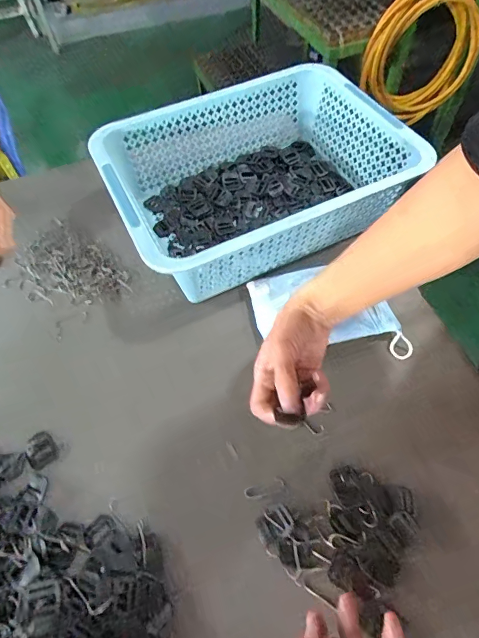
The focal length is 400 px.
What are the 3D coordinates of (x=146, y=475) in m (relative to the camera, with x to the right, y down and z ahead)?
(-0.100, 0.169, 0.429)

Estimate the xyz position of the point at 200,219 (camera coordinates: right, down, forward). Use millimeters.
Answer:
(-59, -151, 605)

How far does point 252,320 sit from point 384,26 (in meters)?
1.144

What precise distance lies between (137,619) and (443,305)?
0.471 m

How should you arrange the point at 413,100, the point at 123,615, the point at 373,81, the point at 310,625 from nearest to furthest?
the point at 310,625
the point at 123,615
the point at 373,81
the point at 413,100

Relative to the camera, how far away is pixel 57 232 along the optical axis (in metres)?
0.621

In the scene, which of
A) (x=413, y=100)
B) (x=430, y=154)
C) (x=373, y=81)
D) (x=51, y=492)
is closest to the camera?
(x=51, y=492)

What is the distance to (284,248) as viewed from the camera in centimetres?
51.3

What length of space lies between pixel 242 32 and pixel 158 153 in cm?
144.4

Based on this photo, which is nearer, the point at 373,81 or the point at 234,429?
the point at 234,429

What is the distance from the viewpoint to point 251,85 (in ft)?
2.020

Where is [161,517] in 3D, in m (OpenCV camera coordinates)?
(-0.079, 0.201, 0.405)

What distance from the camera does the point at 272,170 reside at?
65.4 centimetres

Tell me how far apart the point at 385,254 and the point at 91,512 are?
14.97 inches

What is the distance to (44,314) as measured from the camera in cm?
53.5

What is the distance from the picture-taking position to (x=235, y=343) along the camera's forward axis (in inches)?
20.23

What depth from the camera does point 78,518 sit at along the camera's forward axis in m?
0.403

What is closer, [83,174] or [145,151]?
[145,151]

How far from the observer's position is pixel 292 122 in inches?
26.94

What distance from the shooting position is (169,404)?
1.560ft

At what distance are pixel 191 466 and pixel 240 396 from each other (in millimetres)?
98

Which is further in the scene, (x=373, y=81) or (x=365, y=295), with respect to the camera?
(x=373, y=81)

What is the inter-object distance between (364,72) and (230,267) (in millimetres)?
1104
